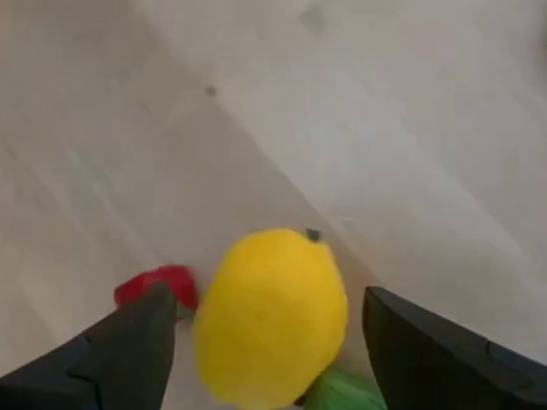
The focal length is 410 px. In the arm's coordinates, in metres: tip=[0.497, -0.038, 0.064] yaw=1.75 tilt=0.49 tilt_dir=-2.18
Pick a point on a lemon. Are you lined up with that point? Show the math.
Lemon: pixel (270, 315)
Going straight down, the gripper lands at: (293, 288)
Gap right in the image: about -0.007 m
Gap up in the image: about -0.008 m
Image right, in the arm's axes = (cos(yaw), sin(yaw)) = (cos(1.75), sin(1.75)) = (-0.178, 0.984)
Image up, in the arm's axes = (-sin(yaw), cos(yaw)) = (-0.984, -0.178)
Move = gap right * image right + gap up * image up = -0.007 * (-0.178, 0.984) + (-0.008) * (-0.984, -0.178) = (0.009, -0.005) m
Goal = tip + move = (0.497, -0.038) + (0.009, -0.005) = (0.506, -0.043) m
Length of the move = sqrt(0.009^2 + (-0.005)^2) = 0.010 m
Lined up (within 0.02 m)? 0.010 < 0.02, so yes
